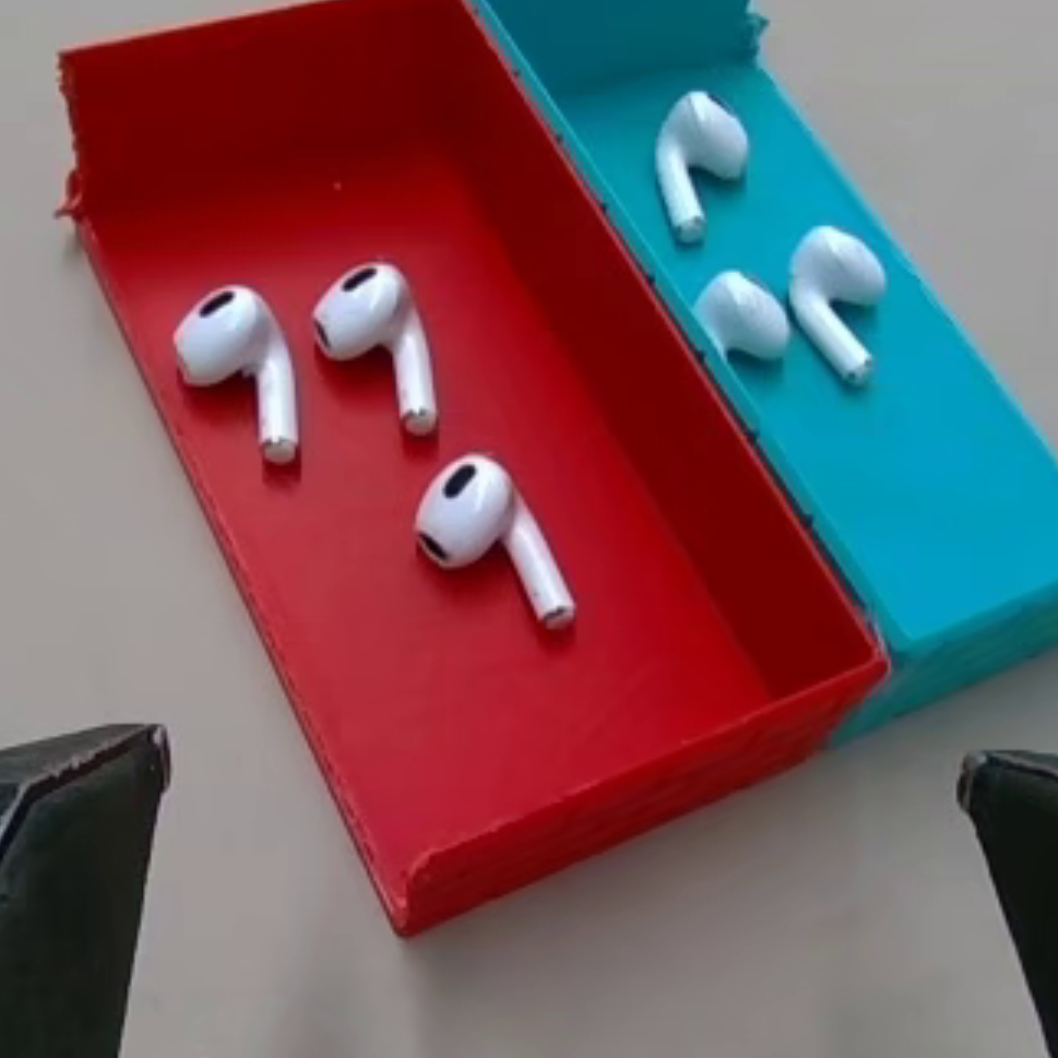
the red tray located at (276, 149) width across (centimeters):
8
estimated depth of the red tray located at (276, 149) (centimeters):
24
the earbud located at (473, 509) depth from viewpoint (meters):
0.20
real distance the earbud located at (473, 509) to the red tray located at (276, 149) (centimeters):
9
